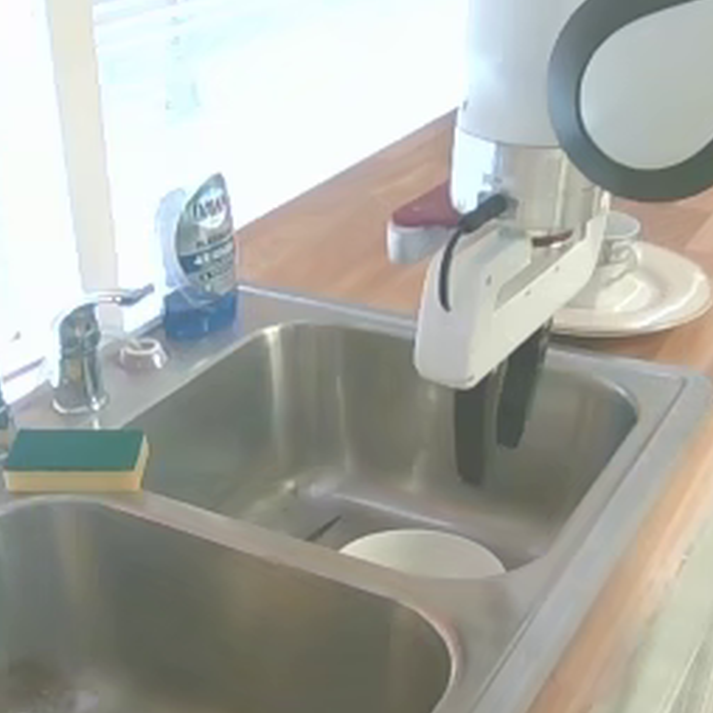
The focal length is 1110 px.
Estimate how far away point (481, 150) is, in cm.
61.6
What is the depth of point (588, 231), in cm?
72.3
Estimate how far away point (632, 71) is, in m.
0.477
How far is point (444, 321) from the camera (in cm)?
61.4
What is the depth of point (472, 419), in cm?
69.9
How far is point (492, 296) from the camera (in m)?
0.620
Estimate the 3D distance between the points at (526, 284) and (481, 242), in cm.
5.8
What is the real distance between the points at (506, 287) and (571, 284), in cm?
10.7
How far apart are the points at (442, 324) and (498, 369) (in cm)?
8.2
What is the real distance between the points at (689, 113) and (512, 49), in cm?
13.6
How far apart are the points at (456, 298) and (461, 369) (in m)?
0.040
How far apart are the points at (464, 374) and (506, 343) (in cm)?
5.2
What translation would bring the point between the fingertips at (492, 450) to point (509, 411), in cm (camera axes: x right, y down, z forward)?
1.4, -2.8, 1.2
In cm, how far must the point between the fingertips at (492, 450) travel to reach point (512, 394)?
4.2
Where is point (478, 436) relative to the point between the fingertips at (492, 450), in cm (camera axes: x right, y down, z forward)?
-1.9, -0.6, -5.1
